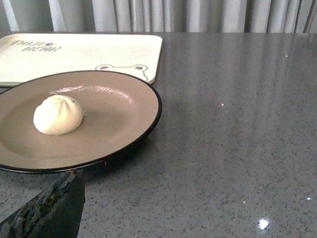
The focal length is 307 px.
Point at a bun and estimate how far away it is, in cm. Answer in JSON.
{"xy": [59, 115], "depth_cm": 35.9}
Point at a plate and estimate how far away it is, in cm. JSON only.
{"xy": [116, 115], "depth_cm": 40.7}
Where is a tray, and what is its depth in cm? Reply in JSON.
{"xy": [54, 53], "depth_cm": 66.4}
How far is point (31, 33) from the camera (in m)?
0.748
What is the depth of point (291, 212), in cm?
29.3
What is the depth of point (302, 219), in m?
0.285
